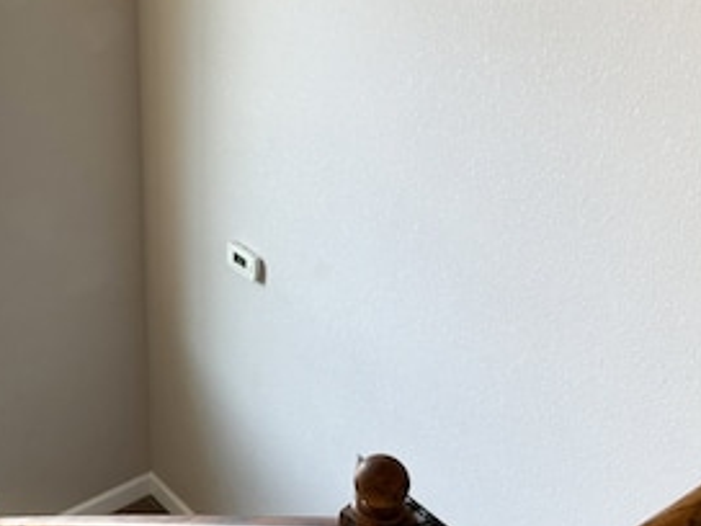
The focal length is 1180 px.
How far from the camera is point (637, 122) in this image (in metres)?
2.58

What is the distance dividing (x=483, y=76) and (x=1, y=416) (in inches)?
95.3

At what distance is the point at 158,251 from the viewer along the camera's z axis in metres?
4.44

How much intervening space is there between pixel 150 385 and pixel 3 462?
2.24 feet

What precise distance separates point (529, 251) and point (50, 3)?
6.08 feet

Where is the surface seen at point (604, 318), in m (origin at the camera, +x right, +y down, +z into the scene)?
(0.57, 0.13, 2.81)

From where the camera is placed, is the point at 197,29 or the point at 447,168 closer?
the point at 447,168

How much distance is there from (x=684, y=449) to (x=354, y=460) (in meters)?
1.28

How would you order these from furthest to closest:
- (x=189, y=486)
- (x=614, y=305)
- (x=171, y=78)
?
(x=189, y=486) > (x=171, y=78) > (x=614, y=305)

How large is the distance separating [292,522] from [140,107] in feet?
8.82

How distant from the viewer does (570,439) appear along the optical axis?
118 inches

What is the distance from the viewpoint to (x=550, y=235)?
9.37 feet

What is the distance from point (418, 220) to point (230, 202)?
0.93 m

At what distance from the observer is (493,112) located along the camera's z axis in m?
2.88

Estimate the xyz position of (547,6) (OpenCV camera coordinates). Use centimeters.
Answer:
(43, -57, 268)

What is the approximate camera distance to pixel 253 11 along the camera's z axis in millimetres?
3532

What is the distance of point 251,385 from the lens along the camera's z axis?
4.20 m

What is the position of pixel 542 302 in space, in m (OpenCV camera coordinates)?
(0.45, 0.10, 2.94)

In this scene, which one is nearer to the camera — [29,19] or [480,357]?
[480,357]

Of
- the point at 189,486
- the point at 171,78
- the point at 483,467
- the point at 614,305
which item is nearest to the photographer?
the point at 614,305

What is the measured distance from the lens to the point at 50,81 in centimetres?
391

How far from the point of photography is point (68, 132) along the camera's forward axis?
13.3ft

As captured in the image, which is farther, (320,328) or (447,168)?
(320,328)
